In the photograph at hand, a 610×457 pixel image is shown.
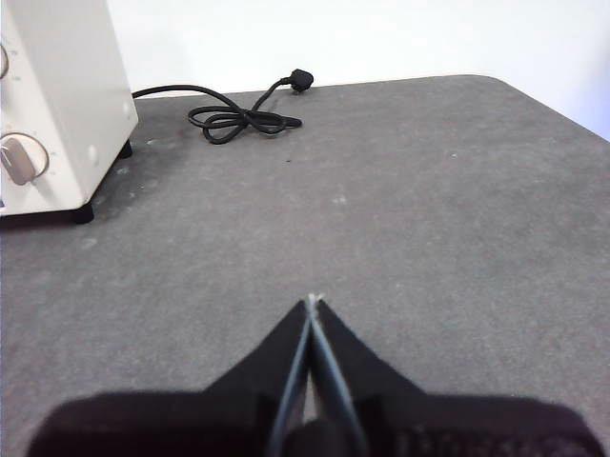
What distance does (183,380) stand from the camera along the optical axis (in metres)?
0.252

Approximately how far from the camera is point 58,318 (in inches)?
11.64

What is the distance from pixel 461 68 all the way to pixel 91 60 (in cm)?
58.7

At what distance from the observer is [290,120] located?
57.7 centimetres

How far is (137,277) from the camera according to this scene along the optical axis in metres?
0.328

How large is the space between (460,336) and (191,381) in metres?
0.167

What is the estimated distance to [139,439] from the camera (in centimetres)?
5.2

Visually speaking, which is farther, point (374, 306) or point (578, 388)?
point (374, 306)

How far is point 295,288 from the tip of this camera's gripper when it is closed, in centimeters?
18.2

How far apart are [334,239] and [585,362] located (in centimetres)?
19.2

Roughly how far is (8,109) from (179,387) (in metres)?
0.236

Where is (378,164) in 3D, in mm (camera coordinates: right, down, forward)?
(74, -70, 477)

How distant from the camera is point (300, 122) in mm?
583

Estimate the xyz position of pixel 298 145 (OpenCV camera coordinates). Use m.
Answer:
(-0.017, -0.101, 0.529)

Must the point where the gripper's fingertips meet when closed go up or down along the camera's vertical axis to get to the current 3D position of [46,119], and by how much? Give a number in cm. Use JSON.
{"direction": "up", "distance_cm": 10.6}

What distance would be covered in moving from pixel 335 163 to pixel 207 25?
1.132ft

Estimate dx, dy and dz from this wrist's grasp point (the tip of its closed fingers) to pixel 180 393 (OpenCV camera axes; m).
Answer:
(-0.017, -0.004, -0.076)

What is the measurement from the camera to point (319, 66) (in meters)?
0.715

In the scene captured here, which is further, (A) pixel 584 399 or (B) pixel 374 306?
(B) pixel 374 306

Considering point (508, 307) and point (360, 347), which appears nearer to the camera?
point (360, 347)

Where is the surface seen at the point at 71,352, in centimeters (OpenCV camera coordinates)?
(-15.1, 7.9, 27.1)

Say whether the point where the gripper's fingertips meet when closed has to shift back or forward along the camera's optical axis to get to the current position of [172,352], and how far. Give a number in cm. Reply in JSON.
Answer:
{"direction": "forward", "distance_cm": 13.5}

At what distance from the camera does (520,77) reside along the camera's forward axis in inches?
29.90

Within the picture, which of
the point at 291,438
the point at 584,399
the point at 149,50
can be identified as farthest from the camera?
the point at 149,50

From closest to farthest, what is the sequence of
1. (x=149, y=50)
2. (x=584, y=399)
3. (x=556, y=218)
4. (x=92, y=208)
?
(x=584, y=399) < (x=556, y=218) < (x=92, y=208) < (x=149, y=50)

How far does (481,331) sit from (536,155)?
291 millimetres

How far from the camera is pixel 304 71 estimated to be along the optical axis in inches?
26.99
